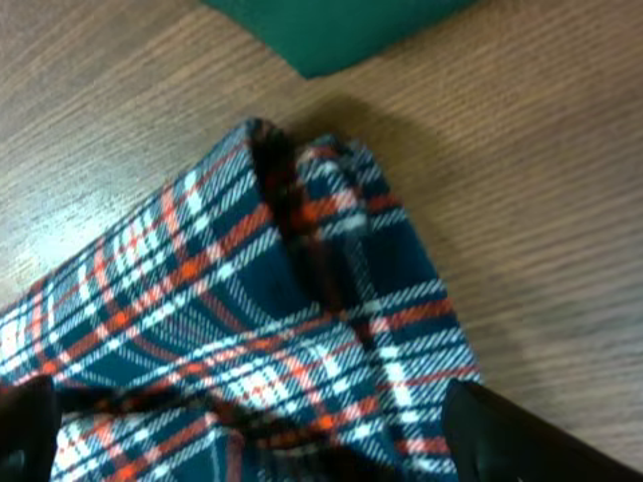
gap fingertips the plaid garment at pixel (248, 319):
3 centimetres
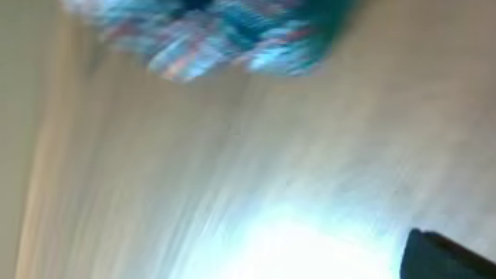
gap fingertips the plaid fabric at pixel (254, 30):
20 centimetres
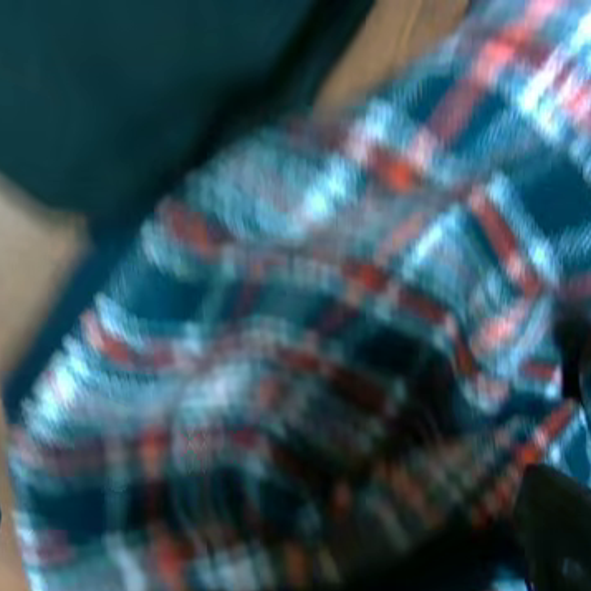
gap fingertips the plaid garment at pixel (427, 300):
9 centimetres
